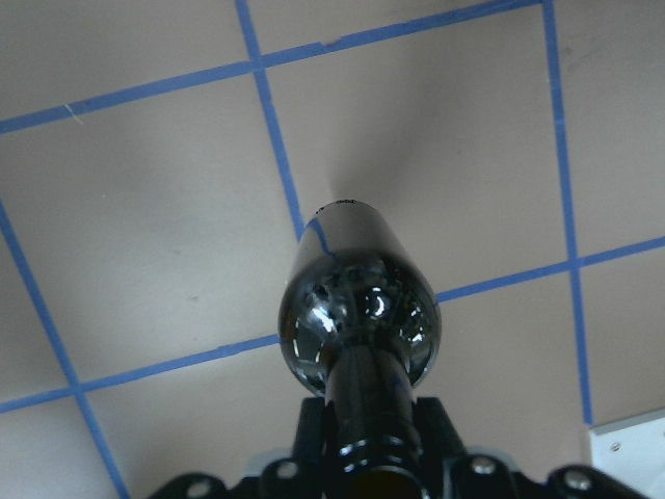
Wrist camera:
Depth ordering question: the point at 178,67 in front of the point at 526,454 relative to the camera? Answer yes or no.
Yes.
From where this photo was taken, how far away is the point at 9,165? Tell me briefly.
396 mm from the camera.
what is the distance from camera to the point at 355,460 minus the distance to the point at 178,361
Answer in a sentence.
That's about -338 mm.
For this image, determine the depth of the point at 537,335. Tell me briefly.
About 479 mm.
